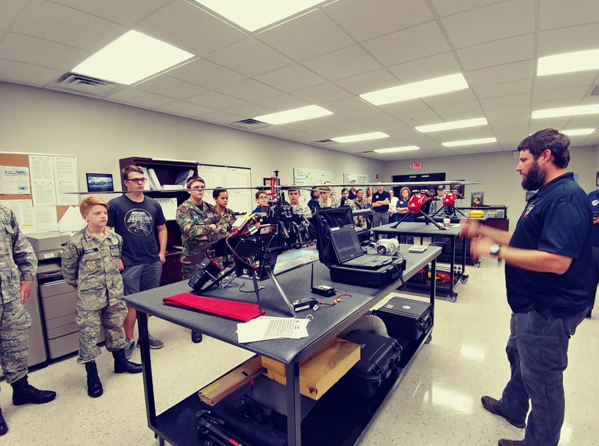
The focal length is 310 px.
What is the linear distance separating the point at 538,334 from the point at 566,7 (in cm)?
222

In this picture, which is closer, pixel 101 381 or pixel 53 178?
pixel 101 381

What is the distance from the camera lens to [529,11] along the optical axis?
2.21 meters

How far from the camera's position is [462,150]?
940 centimetres

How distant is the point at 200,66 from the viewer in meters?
3.11

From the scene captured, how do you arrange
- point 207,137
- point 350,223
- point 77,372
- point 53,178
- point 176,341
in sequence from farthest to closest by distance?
point 207,137, point 53,178, point 176,341, point 77,372, point 350,223

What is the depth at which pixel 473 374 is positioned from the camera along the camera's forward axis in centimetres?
224

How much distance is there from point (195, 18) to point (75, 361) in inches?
115

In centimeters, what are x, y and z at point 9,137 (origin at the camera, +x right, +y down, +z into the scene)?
(-291, -84, 331)

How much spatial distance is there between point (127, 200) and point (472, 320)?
3652mm

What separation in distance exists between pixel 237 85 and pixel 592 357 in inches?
168

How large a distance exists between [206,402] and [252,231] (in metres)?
0.91

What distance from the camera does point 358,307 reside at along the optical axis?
1375 mm

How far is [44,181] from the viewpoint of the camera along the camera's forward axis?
11.5 ft

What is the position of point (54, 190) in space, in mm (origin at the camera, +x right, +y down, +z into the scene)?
(-2708, -339, 3577)

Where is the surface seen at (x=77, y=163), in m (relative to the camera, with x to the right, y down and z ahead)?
(-2.58, -0.67, 3.78)

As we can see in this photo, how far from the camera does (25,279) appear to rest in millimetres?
2141

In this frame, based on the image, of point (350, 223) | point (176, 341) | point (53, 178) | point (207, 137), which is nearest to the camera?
point (350, 223)

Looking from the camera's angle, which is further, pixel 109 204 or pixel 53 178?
pixel 53 178

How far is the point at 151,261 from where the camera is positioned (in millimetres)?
2881

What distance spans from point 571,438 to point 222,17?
3.43 meters

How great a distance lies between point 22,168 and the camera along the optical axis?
11.0 feet

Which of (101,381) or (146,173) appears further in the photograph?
(146,173)
